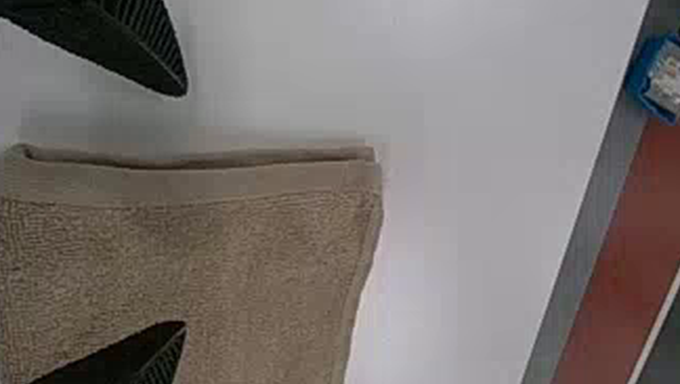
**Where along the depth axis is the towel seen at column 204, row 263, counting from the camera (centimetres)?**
22.7cm.

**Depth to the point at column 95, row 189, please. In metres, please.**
0.193m.

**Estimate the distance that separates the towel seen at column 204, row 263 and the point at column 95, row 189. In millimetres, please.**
60mm.

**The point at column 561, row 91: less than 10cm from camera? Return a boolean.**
False

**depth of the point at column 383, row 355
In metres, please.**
0.305m.

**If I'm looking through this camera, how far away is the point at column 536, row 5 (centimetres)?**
25.8cm.

